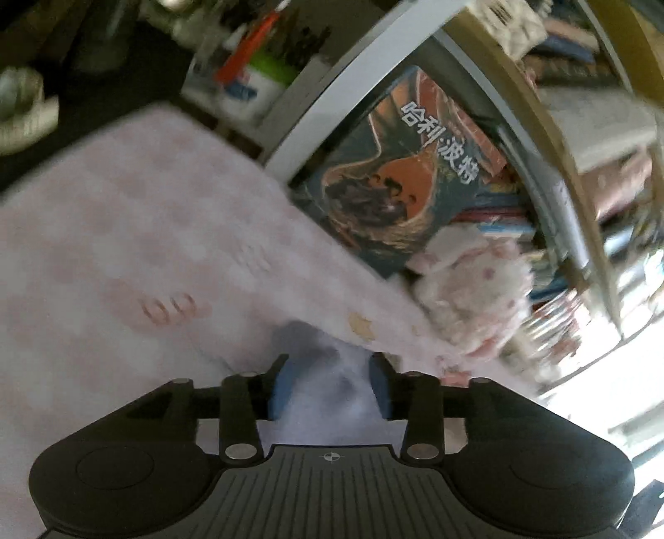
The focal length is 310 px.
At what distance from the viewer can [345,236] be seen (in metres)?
0.38

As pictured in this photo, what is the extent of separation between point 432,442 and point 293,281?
244 millimetres

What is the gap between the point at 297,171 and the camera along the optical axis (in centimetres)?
36.8

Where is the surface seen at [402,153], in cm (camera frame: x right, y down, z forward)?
(8.2, -15.6, 33.4)

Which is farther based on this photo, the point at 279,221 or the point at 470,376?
the point at 470,376

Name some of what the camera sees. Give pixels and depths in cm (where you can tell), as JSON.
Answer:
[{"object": "pen cup", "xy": [253, 83], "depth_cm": 34.4}, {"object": "pale lavender garment", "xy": [328, 398]}, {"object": "plush toy", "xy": [469, 290], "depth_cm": 41.6}, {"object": "pink checked table mat", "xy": [125, 249], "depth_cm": 18.7}, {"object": "large dark book", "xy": [399, 174], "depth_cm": 34.6}]

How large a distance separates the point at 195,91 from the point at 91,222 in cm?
30.4

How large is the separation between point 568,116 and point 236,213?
17.75 inches

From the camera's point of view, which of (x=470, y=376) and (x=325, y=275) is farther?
(x=470, y=376)

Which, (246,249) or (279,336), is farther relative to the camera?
(246,249)

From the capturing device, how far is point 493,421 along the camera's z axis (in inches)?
2.62

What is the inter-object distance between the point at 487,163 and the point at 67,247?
0.43m

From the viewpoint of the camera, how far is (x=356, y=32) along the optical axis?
1.351 feet

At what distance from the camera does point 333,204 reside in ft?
1.21

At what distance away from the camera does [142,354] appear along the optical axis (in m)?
0.16

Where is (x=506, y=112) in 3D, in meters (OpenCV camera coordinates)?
(0.281, -0.283, 0.388)

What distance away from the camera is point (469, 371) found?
0.46 meters

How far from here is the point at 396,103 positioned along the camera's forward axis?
1.011ft
